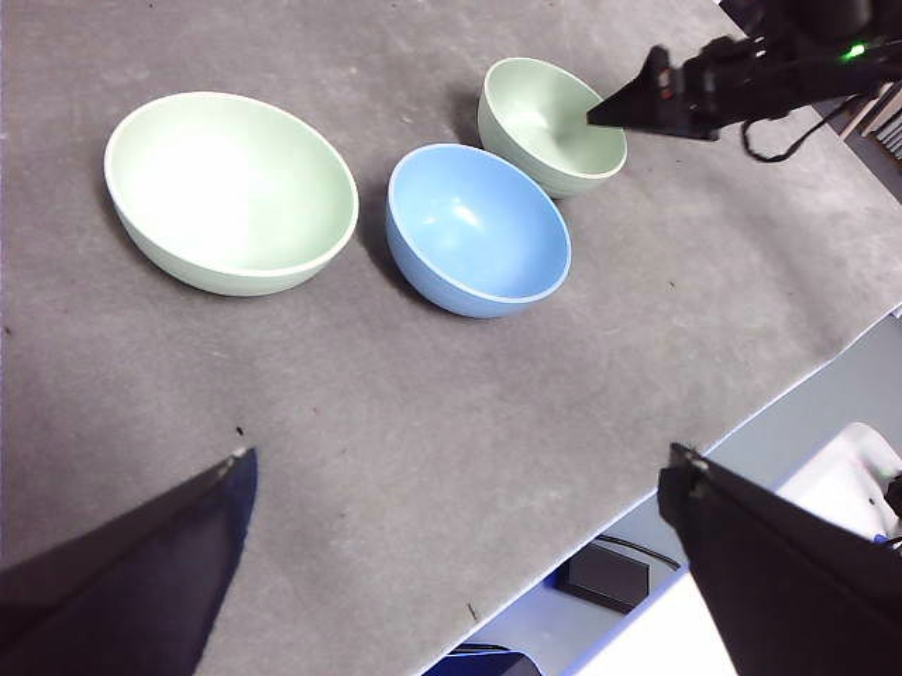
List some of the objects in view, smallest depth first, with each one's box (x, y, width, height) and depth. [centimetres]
light green bowl: [104, 92, 254, 204]; 41.8 cm
blue bowl: [388, 144, 183, 174]; 49.2 cm
light green bowl: [478, 58, 149, 139]; 58.9 cm
black power adapter: [555, 542, 95, 71]; 129.8 cm

